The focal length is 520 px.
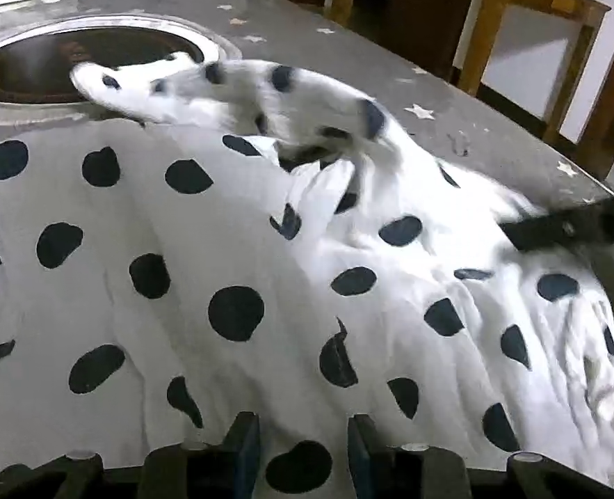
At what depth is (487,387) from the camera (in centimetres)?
18.0

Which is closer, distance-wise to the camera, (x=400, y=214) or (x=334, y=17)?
(x=400, y=214)

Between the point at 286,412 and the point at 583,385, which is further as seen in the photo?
the point at 583,385

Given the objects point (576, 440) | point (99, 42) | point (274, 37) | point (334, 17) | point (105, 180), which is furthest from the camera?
point (334, 17)

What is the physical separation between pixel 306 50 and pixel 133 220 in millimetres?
390

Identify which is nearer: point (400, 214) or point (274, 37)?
point (400, 214)

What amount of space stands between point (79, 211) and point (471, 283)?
0.17 metres

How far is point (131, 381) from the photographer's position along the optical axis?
158 millimetres

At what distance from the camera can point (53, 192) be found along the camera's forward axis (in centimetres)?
19.7

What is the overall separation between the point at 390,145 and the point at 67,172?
14.6cm

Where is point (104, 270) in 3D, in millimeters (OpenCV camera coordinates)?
(-75, 7, 183)

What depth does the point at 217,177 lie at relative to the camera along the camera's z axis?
21.2 cm

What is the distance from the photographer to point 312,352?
17.4 cm

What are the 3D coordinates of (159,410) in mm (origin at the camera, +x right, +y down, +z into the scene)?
(-47, 50, 153)

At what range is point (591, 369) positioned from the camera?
0.652ft

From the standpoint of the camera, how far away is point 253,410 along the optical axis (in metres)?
0.16

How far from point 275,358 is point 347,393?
0.03 m

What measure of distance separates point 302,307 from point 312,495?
0.07 m

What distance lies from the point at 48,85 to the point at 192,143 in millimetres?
256

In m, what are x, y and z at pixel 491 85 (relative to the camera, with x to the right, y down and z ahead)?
(0.886, -0.805, 2.311)

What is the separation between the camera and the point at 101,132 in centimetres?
21.7

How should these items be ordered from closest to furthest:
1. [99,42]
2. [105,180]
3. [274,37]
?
[105,180] < [99,42] < [274,37]

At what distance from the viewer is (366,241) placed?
0.23 metres
